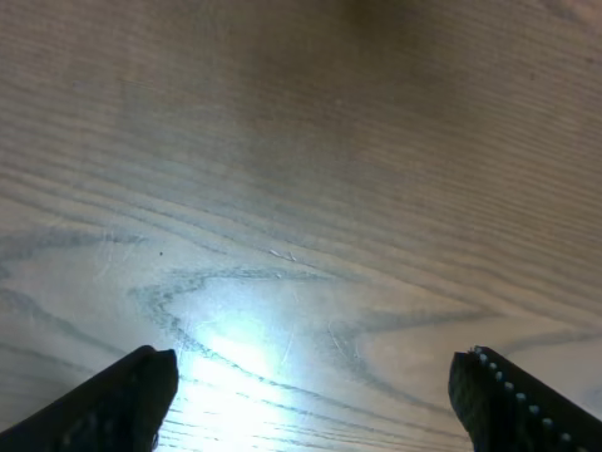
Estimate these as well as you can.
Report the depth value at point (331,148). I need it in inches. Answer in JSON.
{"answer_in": 9.0}
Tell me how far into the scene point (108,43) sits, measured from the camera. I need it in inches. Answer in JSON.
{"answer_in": 8.2}
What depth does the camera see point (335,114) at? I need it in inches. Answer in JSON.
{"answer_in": 8.9}
